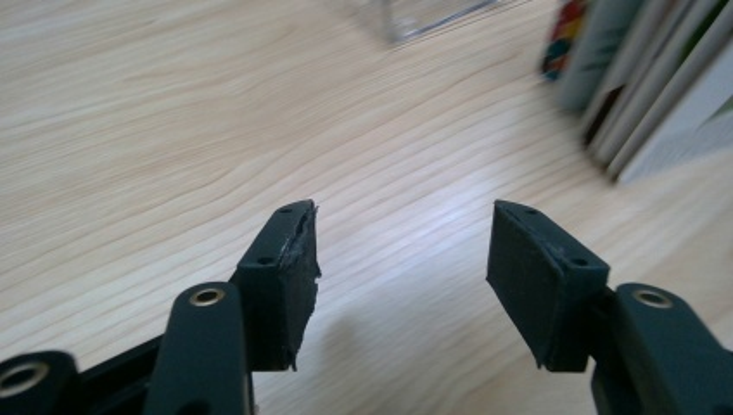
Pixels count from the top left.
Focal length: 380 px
Between the point at [702, 242] and the point at [114, 206], the one lying at greater depth is the point at [114, 206].
Relative to the camera, the point at [113, 132] is deeper than the point at [720, 218] by 0.047 metres.
The point at [410, 102] and the point at [114, 206] are 0.138 metres apart.
